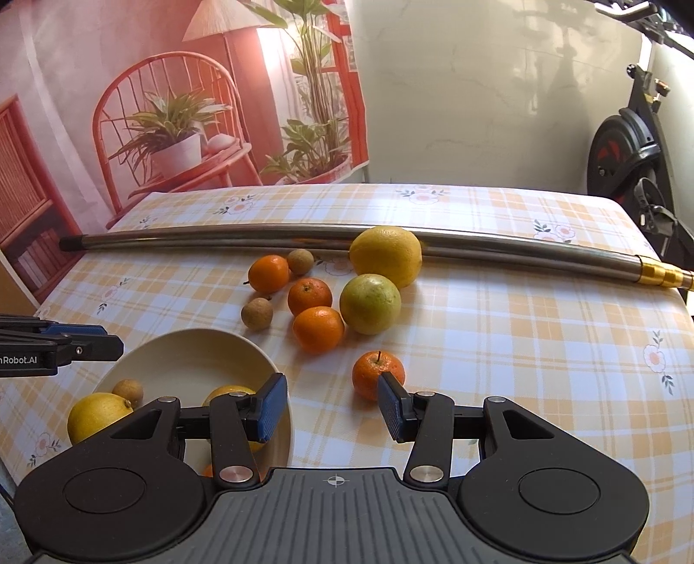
<question>How far does the point at <502, 200> sit from the point at <113, 247> (cm)?</question>
<answer>approximately 60.5 cm</answer>
<question>Next, the distance between the point at <425, 330> and the point at <556, 321>. Give it in cm.</question>
<answer>approximately 12.1 cm</answer>
<question>What is the true 3D distance from the point at <329, 202> to the point at <219, 106> (cm)?</question>
<answer>approximately 57.3 cm</answer>
<question>Which is closer to the camera if you compare the point at <425, 330> and the point at <113, 247>?</question>
<answer>the point at <425, 330></answer>
<question>How much distance separates the camera from the point at <219, 106> (cm)?</question>
<answer>approximately 71.8 cm</answer>
<question>Along the viewing direction, how far away is the point at <556, 321> (cm)?</question>
<answer>approximately 23.2 cm</answer>
